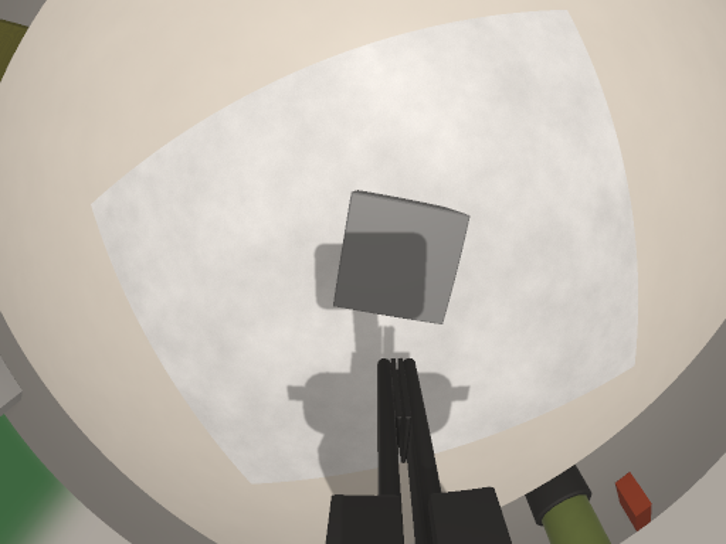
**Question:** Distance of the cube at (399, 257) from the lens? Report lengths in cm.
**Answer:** 15.5 cm

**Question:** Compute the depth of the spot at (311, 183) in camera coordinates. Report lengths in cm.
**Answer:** 20.5 cm

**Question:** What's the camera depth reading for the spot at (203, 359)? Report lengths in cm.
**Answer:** 24.9 cm

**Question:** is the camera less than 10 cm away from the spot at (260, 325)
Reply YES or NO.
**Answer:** NO

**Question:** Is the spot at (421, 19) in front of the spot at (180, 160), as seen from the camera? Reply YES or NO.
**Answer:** YES

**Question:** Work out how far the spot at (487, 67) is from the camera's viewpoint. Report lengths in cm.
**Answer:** 17.6 cm

